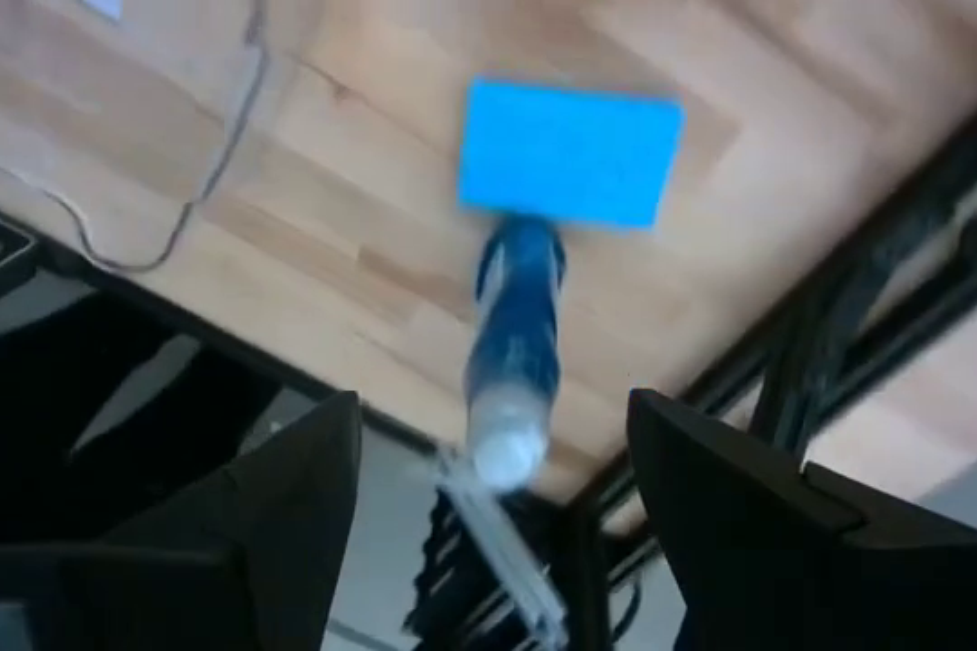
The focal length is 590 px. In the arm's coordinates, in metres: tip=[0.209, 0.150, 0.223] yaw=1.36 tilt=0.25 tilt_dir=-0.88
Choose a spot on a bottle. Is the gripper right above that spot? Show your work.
Bottle: pixel (514, 364)
Spot straight below the gripper: (545, 128)
Gap right in the image ~ -0.003 m
Gap up in the image ~ -0.061 m
Image right, in the arm's axes = (cos(yaw), sin(yaw)) = (cos(1.36), sin(1.36)) = (0.209, 0.978)
Image up, in the arm's axes = (-sin(yaw), cos(yaw)) = (-0.978, 0.209)
Move = gap right * image right + gap up * image up = -0.003 * (0.209, 0.978) + (-0.061) * (-0.978, 0.209) = (0.059, -0.016) m
New position = tip + move = (0.209, 0.150) + (0.059, -0.016) = (0.268, 0.134) m
Length of the move = sqrt(0.059**2 + (-0.016)**2) = 0.061 m
Lined up (within 0.02 m)? 0.061 >= 0.02, so no
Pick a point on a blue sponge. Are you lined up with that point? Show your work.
Blue sponge: pixel (567, 154)
Spot straight below the gripper: (545, 128)
Gap right in the image ~ 0.012 m
Gap up in the image ~ -0.013 m
Image right, in the arm's axes = (cos(yaw), sin(yaw)) = (cos(1.36), sin(1.36)) = (0.209, 0.978)
Image up, in the arm's axes = (-sin(yaw), cos(yaw)) = (-0.978, 0.209)
Move = gap right * image right + gap up * image up = 0.012 * (0.209, 0.978) + (-0.013) * (-0.978, 0.209) = (0.015, 0.009) m
New position = tip + move = (0.209, 0.150) + (0.015, 0.009) = (0.224, 0.159) m
Length of the move = sqrt(0.015**2 + 0.009**2) = 0.017 m
Lined up (within 0.02 m)? 0.017 < 0.02, so yes
